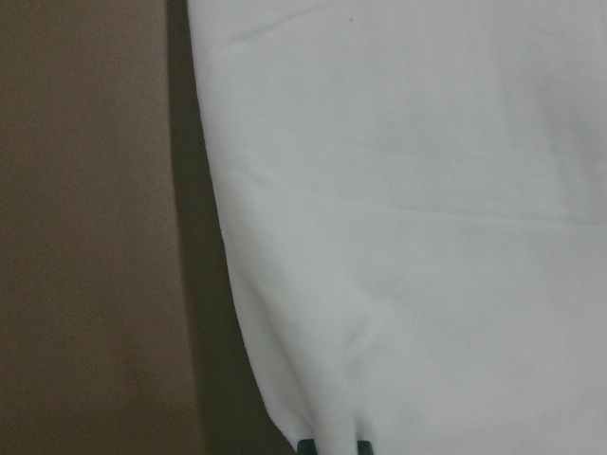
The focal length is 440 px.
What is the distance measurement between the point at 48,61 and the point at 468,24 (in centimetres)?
21.4

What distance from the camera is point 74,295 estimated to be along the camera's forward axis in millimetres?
138

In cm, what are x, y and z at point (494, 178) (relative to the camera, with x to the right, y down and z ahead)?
(10.2, -2.7, 23.6)

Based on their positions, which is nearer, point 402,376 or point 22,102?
point 22,102

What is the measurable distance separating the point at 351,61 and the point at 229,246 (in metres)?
0.11

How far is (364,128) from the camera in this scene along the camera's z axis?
201mm

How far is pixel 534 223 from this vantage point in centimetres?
24.3

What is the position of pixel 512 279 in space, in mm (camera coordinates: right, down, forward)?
(107, 25, 227)

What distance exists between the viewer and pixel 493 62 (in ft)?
0.83

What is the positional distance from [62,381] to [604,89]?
0.36 m

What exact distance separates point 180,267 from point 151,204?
0.02m

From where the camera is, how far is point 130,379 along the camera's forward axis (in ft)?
0.46

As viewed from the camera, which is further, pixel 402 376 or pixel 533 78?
pixel 533 78

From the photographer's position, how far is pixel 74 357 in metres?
0.14

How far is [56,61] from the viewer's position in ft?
0.49

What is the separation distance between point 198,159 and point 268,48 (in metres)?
0.06

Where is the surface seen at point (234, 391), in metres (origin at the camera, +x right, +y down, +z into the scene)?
(-0.024, 0.057, 0.155)

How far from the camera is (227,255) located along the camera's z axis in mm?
163

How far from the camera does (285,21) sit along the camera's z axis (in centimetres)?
19.2

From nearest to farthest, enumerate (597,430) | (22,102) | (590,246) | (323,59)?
(22,102)
(323,59)
(597,430)
(590,246)

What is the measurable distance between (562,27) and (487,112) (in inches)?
4.58

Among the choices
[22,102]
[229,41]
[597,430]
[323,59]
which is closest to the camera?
[22,102]

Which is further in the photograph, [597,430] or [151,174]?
[597,430]
